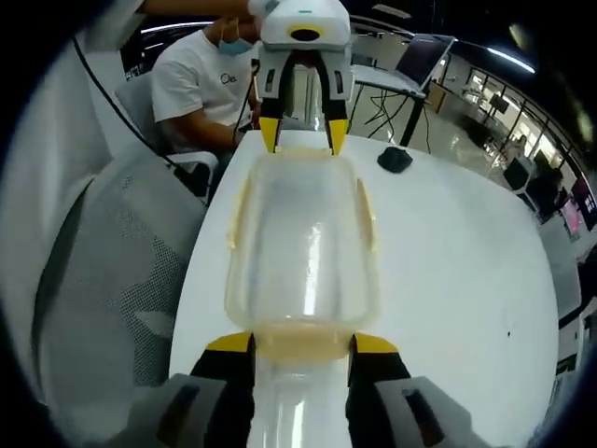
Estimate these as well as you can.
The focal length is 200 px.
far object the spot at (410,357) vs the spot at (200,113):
the spot at (200,113)
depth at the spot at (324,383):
181 millimeters
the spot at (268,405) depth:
163 millimeters
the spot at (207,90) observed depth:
476 millimeters
